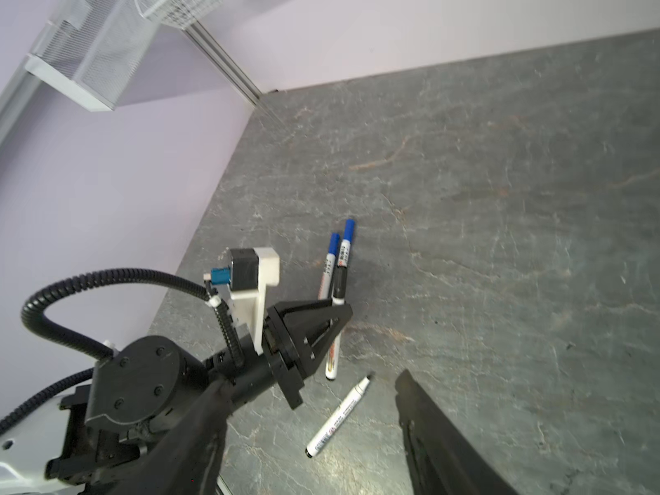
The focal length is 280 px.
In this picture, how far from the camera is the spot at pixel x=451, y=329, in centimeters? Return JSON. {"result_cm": 33.1}
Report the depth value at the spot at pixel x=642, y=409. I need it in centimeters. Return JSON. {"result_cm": 24.4}
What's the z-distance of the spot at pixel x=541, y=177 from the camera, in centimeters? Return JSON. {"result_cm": 33.4}
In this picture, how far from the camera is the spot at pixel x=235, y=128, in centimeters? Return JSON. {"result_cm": 75.4}
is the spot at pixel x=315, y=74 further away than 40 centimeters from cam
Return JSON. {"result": true}
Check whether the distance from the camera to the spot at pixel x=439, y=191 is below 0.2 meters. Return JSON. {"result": false}
